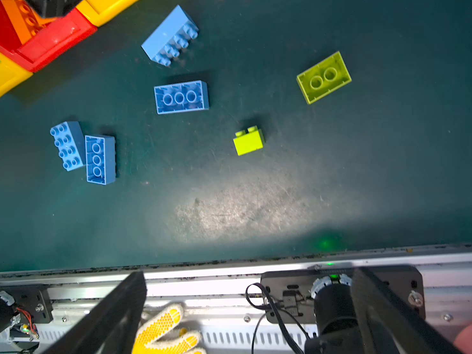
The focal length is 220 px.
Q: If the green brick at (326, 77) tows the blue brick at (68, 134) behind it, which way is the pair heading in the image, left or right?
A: Right.
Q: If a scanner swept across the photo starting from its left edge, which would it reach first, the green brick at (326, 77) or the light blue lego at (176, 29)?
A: The light blue lego.
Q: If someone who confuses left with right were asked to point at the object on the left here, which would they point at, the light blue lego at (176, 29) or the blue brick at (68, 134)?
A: The light blue lego.
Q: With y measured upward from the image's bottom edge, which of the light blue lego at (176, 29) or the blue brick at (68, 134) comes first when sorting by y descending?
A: The light blue lego.
